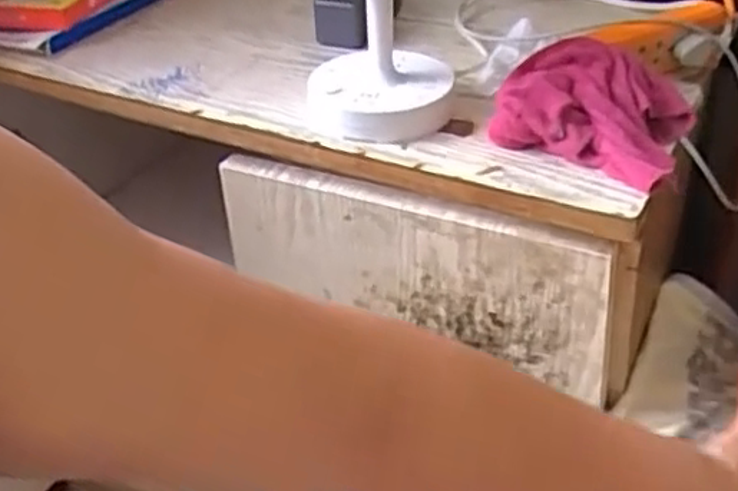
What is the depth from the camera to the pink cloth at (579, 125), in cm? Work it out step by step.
Opposite edges: (507, 76), (687, 134)
Real span across the line of sight ≈ 15.3 cm
Apparent span = √((687 - 507)² + (134 - 76)²) = 189 px
Focal length ≈ 860 px
Depth = focal length × real span / apparent span = 860 × 15.3 / 189 = 69.6 cm
